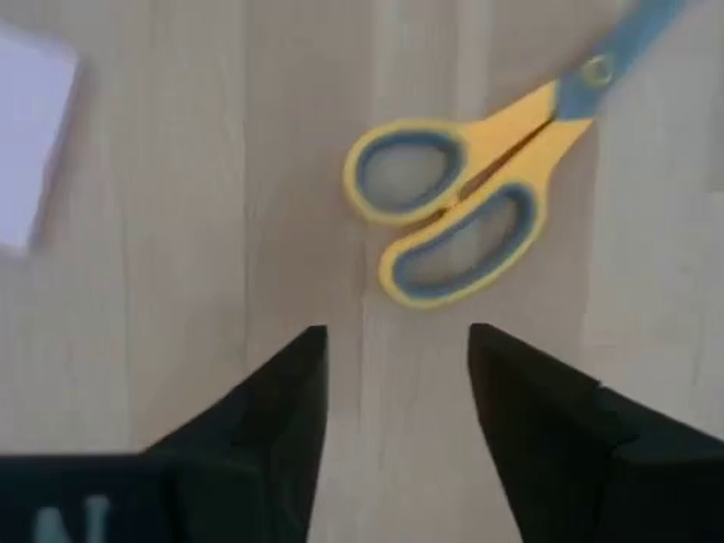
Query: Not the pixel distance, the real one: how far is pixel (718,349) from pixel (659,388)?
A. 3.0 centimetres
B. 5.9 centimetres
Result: A.
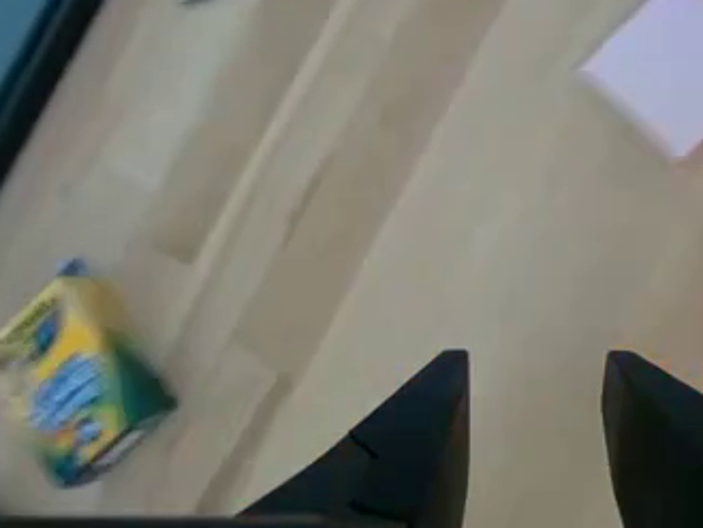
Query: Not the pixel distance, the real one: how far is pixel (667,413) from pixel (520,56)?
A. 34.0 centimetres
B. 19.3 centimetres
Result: A.
